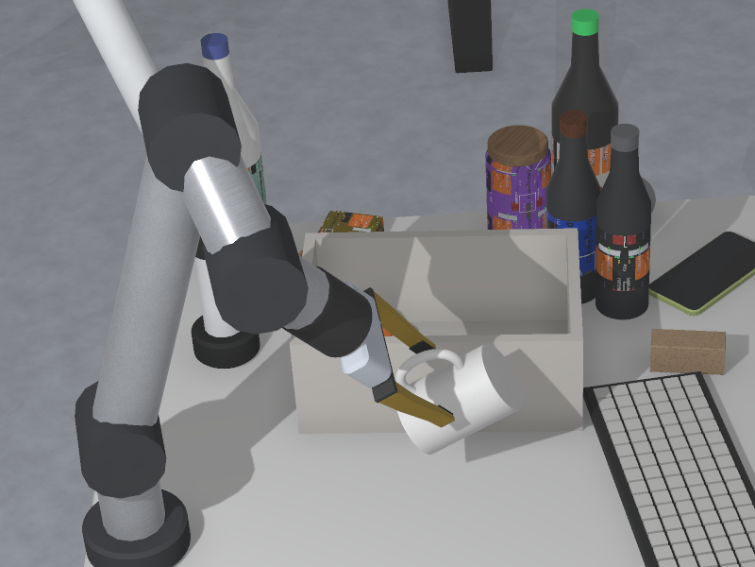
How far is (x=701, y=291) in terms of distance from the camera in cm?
226.8

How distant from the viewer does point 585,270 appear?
2249mm

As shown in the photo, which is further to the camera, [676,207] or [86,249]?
[86,249]

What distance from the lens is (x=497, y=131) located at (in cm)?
232.2

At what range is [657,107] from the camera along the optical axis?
4394mm

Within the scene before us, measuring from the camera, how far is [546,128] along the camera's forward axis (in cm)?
434.8

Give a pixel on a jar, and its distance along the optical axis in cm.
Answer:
(517, 178), 229.1 cm

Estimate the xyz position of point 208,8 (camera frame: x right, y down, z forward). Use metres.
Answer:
(-0.414, -0.673, 4.884)

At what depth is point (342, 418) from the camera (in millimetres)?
2105

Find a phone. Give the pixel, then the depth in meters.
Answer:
(707, 274), 2.293 meters

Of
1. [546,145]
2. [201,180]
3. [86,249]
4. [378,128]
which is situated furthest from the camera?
[378,128]

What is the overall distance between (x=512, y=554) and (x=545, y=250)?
0.386 meters

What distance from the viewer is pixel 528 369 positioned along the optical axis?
2.053 meters

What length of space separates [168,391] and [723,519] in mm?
625

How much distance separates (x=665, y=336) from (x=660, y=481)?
0.698 feet

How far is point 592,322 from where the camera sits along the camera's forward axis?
88.44 inches

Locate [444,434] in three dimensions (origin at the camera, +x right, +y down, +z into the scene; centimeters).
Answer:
(6.6, 14.8, 196.5)

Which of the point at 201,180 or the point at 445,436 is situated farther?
the point at 445,436

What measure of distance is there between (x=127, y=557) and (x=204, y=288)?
1.164ft
